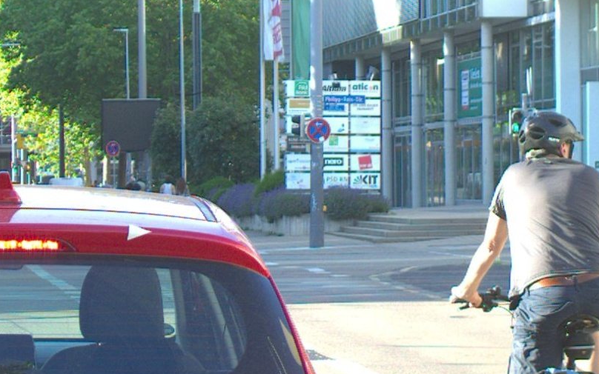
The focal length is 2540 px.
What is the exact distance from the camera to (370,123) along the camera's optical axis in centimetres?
6909

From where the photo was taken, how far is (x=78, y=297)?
533cm

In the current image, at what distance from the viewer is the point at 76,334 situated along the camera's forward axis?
532 centimetres

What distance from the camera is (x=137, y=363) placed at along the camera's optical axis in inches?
210

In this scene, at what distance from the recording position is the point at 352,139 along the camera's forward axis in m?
60.2

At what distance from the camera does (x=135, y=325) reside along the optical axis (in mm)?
5264

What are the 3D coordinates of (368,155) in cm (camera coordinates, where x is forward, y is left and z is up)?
(6904, -185, 84)

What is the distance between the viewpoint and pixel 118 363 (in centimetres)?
532

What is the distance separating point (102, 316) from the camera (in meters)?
5.41

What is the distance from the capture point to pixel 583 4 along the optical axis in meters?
76.1
